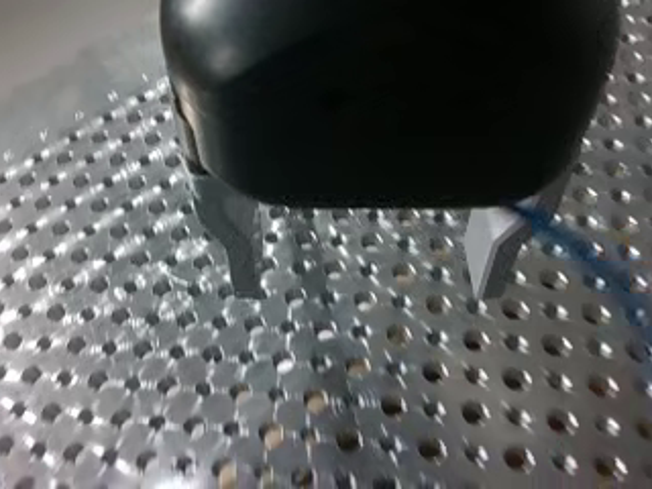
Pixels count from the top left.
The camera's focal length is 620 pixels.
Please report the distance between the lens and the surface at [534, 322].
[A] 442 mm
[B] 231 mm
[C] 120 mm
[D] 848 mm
[B]
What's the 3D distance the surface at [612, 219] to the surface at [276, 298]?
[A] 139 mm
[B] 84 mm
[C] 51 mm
[A]
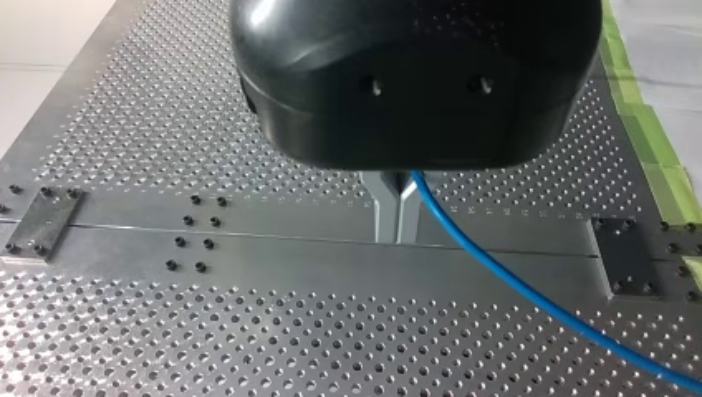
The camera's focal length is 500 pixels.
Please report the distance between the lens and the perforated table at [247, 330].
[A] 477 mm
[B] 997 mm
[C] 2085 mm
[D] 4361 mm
[A]
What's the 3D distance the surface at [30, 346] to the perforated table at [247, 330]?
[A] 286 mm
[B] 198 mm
[B]
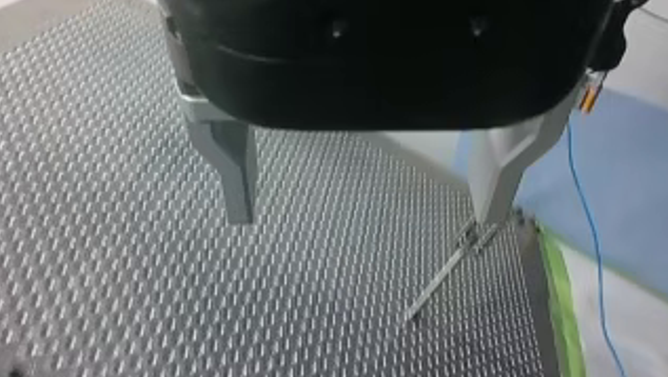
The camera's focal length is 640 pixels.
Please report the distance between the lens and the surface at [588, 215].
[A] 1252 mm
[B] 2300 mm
[A]
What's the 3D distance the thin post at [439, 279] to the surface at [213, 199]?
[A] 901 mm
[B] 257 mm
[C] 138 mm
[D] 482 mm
[B]
